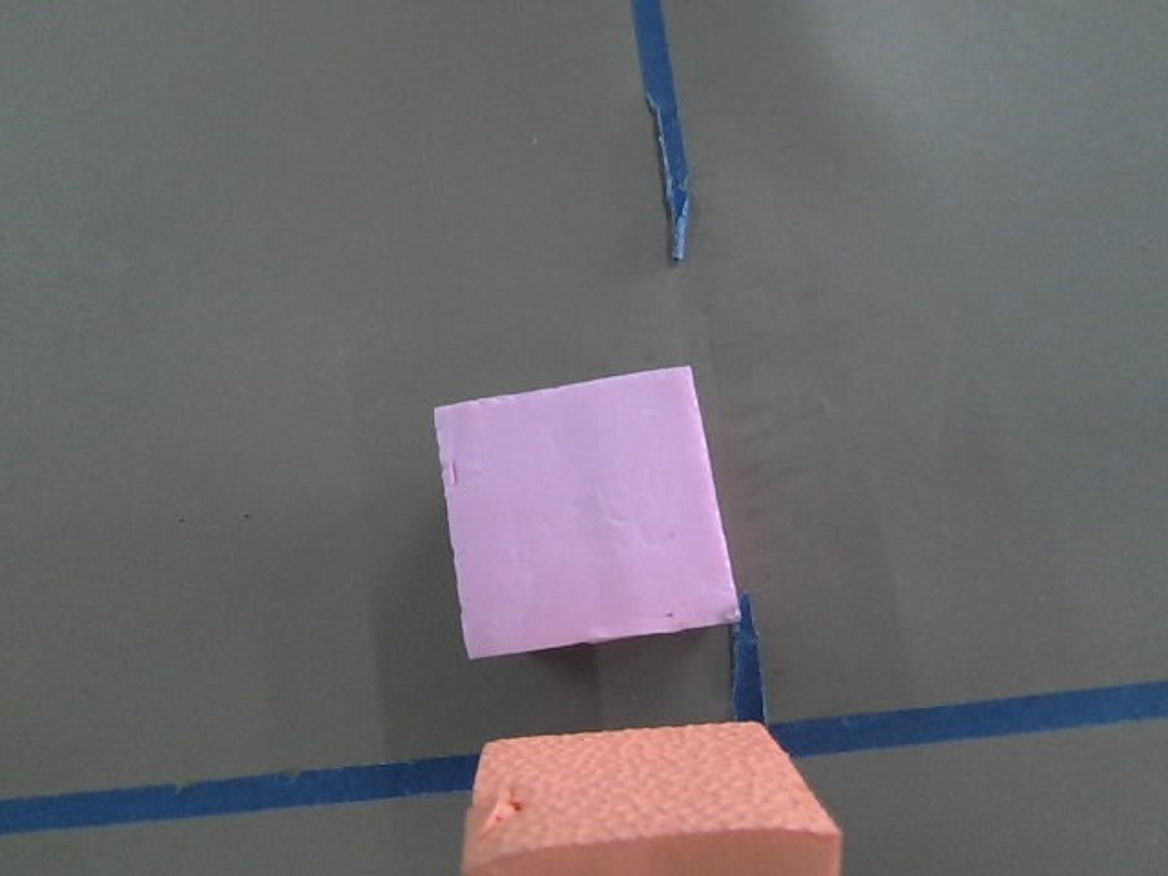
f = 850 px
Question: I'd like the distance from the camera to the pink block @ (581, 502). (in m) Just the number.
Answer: 0.197

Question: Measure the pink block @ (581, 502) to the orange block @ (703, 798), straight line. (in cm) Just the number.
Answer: 7.9

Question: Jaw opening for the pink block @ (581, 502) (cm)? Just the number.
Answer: 6.2

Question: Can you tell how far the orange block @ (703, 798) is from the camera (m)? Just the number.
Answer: 0.133

